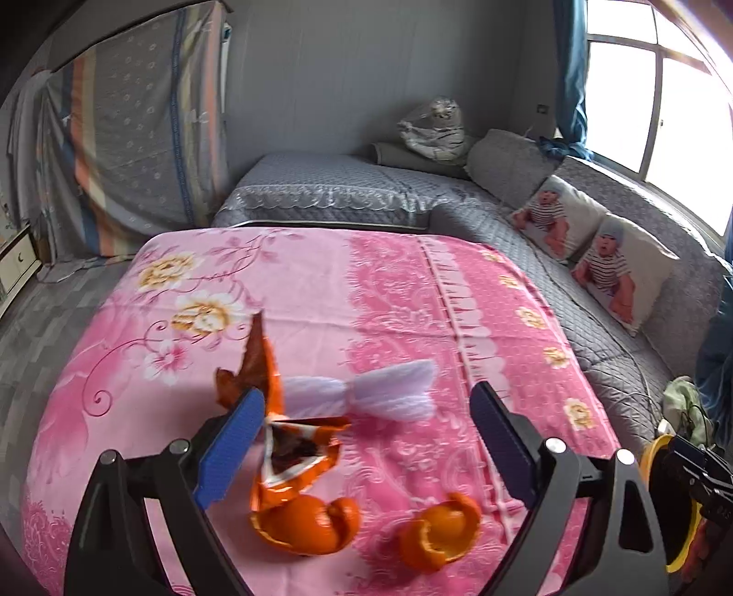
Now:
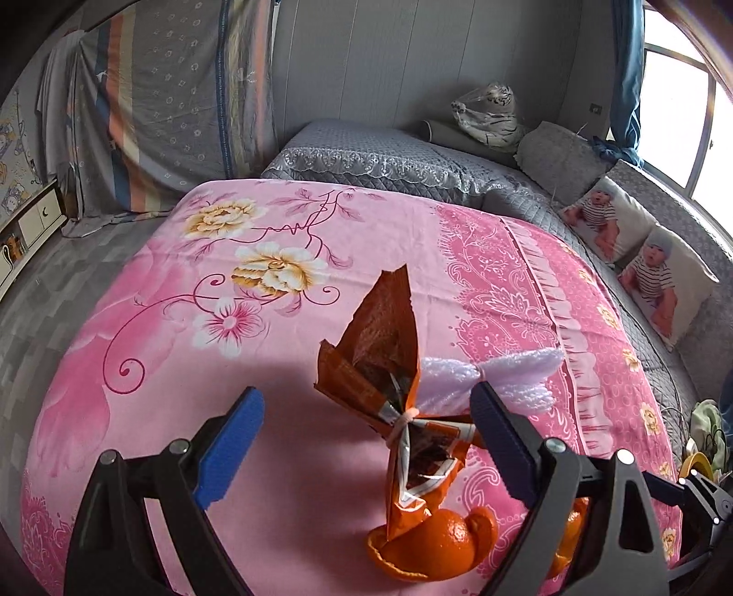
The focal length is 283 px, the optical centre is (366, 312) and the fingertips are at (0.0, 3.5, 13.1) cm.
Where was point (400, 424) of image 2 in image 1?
[264, 426]
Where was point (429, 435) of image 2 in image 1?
[293, 436]
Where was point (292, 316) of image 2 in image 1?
[213, 350]
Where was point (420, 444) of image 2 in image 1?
[290, 443]
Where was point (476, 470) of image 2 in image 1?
[357, 469]
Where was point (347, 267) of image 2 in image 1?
[260, 306]
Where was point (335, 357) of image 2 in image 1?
[224, 380]
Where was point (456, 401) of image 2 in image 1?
[327, 410]
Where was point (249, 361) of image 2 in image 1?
[183, 387]
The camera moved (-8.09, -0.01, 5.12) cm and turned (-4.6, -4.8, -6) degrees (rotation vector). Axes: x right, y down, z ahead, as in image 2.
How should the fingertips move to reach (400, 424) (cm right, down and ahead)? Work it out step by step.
Match in image 1: (264, 426)
Lens distortion: too large to triangulate
Depth by eye ≈ 13.8 cm
Right of the camera ≈ 1.7 cm
Down from the camera ≈ 5.9 cm
Offset = (right, down, depth) − fingertips = (1.7, 5.9, 13.8) − (0.0, 3.5, 13.1) = (1.7, 2.4, 0.7) cm
Would the fingertips close on that exact spot? no
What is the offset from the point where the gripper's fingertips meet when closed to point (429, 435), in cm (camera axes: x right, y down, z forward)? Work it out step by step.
Match in image 1: (293, 436)
Lens distortion: too large to triangulate
Depth by eye ≈ 14.4 cm
Right of the camera ≈ 3.5 cm
Down from the camera ≈ 6.9 cm
Offset = (right, down, depth) − fingertips = (3.5, 6.9, 14.4) − (0.0, 3.5, 13.1) = (3.5, 3.4, 1.3) cm
Would the fingertips close on that exact spot? no
